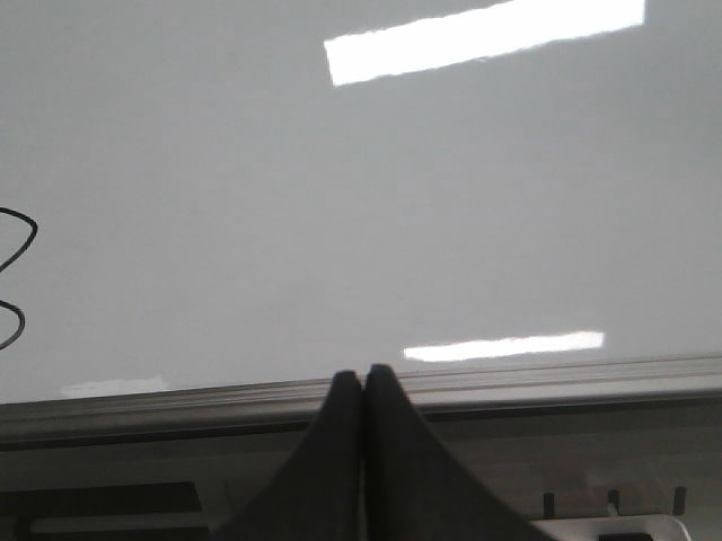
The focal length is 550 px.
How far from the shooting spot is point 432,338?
0.975 ft

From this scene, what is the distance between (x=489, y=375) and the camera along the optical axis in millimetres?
289

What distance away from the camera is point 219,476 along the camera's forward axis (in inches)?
14.28

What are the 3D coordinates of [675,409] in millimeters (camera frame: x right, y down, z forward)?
(156, 76, 282)

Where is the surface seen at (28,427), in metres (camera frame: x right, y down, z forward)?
(-0.194, 0.098, 0.322)

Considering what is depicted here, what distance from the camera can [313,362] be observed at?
0.305m

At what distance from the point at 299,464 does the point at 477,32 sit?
300 mm

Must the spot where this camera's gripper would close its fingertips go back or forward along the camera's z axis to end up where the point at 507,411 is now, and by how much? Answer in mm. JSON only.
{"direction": "forward", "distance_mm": 169}

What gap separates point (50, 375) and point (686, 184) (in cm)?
37.1

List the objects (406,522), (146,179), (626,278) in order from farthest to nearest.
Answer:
(146,179) → (626,278) → (406,522)

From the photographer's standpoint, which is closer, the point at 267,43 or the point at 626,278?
the point at 626,278

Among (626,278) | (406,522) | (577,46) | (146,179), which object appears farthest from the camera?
(146,179)

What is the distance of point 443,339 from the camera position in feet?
0.972

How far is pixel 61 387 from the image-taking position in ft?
1.071

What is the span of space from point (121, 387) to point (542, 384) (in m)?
0.234

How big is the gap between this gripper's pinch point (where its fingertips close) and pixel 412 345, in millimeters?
183

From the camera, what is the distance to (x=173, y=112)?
34.6 cm

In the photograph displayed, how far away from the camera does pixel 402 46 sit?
32.8 cm

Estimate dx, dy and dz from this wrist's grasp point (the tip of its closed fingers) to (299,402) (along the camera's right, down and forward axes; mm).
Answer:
(-36, 46, 181)

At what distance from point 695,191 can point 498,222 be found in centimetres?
10.1

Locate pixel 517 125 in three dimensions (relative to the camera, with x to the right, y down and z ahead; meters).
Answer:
(0.084, -0.074, 0.309)

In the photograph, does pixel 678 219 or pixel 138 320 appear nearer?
pixel 678 219

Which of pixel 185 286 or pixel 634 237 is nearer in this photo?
pixel 634 237

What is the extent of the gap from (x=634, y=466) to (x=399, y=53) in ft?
0.933

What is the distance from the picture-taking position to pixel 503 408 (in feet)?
0.932

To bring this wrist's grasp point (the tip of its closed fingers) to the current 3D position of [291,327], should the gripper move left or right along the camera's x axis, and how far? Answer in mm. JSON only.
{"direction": "left", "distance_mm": 42}
